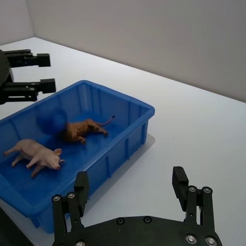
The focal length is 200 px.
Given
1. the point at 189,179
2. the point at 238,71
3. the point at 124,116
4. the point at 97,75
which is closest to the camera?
the point at 189,179

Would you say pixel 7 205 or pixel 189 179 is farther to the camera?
pixel 189 179

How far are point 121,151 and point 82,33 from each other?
22.35 inches

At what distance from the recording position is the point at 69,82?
0.570 m

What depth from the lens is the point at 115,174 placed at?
322 mm

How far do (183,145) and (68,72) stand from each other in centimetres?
41.4

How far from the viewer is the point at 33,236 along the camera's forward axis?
247 millimetres

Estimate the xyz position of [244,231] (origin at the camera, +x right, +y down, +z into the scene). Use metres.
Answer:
(0.156, 0.139, 0.255)

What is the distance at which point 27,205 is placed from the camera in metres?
0.203

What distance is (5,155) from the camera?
32.2cm

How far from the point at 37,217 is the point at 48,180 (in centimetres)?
11.2

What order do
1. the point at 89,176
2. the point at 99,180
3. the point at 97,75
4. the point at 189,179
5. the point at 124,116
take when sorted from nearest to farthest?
the point at 89,176
the point at 99,180
the point at 189,179
the point at 124,116
the point at 97,75

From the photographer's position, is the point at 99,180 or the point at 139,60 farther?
the point at 139,60

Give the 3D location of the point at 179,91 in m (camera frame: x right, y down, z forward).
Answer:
(0.147, -0.081, 0.528)

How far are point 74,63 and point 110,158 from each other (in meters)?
0.476

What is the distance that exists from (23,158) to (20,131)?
4.5 centimetres

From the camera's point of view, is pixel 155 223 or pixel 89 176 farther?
pixel 89 176

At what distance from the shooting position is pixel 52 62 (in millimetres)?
679

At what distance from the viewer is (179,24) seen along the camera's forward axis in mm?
505

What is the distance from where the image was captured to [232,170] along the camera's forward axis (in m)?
0.329

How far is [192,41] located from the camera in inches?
19.92

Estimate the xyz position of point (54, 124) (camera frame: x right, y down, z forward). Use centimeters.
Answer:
(-12.8, 0.3, 37.9)

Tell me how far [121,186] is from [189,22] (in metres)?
0.421
